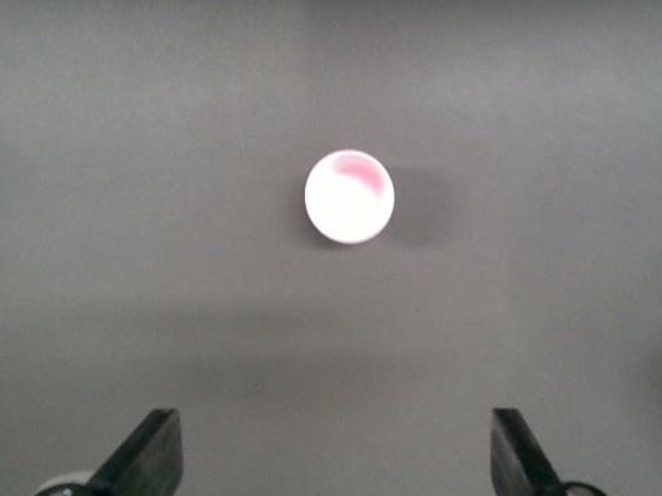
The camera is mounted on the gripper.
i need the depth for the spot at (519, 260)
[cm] 51.7 centimeters
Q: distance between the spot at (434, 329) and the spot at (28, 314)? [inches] 16.9 inches
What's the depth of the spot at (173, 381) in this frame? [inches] 22.6 inches
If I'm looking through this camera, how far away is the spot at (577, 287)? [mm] 515 millimeters
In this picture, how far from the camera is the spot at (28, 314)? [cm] 57.9 centimeters
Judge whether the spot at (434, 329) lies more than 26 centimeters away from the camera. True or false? True
